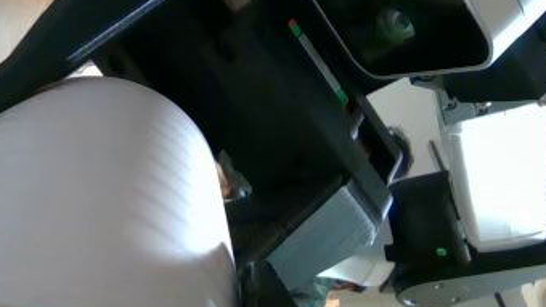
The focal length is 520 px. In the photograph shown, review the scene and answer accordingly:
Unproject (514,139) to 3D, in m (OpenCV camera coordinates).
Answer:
(0.139, -0.009, 0.316)

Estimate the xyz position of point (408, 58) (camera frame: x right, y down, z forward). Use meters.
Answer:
(0.029, -0.021, 0.114)

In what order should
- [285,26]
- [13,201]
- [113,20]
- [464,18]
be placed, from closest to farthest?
1. [13,201]
2. [464,18]
3. [113,20]
4. [285,26]

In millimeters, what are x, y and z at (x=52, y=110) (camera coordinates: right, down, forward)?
(-41, -8, 93)

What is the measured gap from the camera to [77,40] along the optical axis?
110 millimetres

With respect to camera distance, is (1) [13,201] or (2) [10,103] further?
(2) [10,103]

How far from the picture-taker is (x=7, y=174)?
0.232 feet

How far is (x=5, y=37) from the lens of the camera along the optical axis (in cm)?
52.1

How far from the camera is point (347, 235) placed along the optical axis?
0.144 m

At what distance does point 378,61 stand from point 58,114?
73mm

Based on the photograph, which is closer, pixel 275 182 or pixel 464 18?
pixel 464 18

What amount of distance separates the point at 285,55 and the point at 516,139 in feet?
0.742

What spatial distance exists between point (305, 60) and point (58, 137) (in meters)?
0.076

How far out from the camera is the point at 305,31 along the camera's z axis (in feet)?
0.469

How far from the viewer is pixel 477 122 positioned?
300 millimetres

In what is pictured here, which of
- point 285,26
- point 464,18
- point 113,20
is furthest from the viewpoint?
point 285,26

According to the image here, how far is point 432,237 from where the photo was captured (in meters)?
0.420

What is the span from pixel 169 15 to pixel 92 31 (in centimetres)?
3.0

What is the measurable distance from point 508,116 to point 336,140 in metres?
0.192

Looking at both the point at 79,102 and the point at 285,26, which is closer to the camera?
the point at 79,102

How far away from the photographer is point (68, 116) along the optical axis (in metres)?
0.091

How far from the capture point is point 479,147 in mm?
317

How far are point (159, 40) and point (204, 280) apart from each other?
0.286 feet
